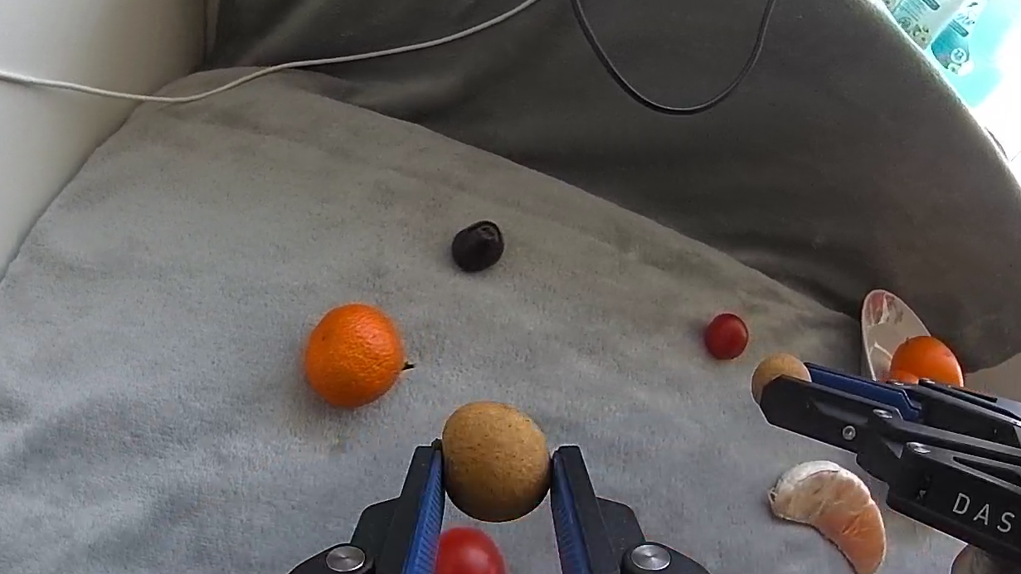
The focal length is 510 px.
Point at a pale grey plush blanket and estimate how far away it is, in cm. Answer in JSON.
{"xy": [135, 443], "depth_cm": 14.8}
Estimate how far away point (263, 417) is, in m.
0.17
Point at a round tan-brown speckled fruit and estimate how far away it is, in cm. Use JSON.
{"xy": [496, 461], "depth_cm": 11.1}
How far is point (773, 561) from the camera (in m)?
0.21
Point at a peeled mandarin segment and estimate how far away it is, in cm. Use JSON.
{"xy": [836, 515], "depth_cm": 22.8}
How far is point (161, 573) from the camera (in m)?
0.13
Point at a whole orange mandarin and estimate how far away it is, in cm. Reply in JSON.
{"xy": [352, 353], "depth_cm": 16.7}
